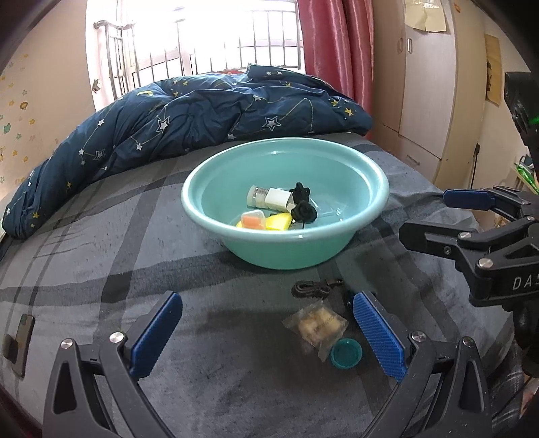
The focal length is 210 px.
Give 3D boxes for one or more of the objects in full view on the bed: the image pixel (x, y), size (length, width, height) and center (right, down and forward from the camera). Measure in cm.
1. clear plastic food bag: [316, 323], [5.8, 4.2, 1.7], [4.9, 10.5, 17.9] cm
2. black cable: [304, 288], [6.1, 1.7, 1.7], [5.5, 7.6, 21.3] cm

